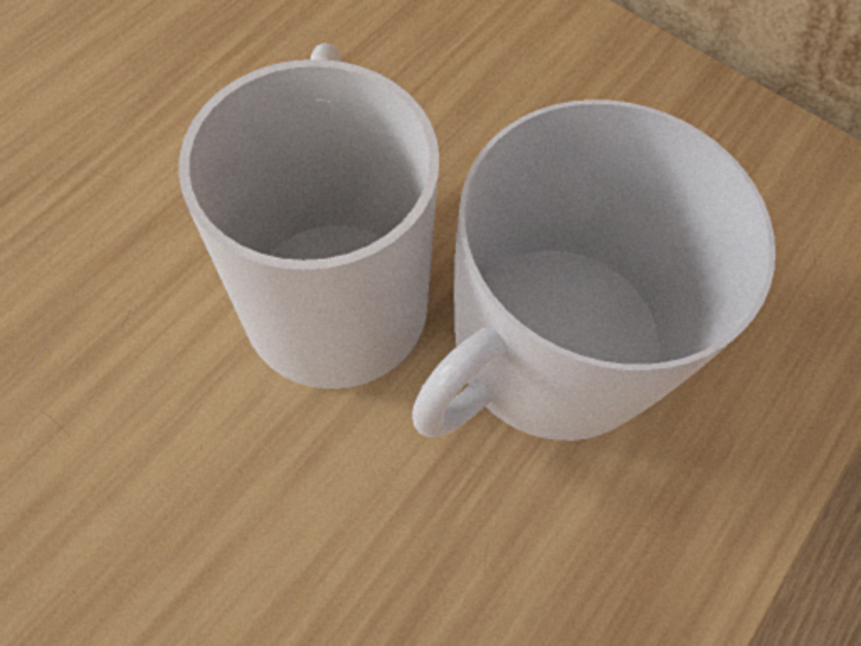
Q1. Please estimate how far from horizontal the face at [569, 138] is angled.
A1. 88 deg

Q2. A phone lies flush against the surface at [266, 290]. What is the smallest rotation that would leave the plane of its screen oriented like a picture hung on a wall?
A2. 0 deg

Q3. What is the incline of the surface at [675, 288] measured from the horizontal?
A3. 85 deg

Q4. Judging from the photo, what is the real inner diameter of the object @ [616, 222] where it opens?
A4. 9 centimeters

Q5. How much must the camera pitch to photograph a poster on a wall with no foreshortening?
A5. 65 deg

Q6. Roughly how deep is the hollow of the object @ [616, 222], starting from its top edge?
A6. 9 centimeters

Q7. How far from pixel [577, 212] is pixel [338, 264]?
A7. 13 centimeters

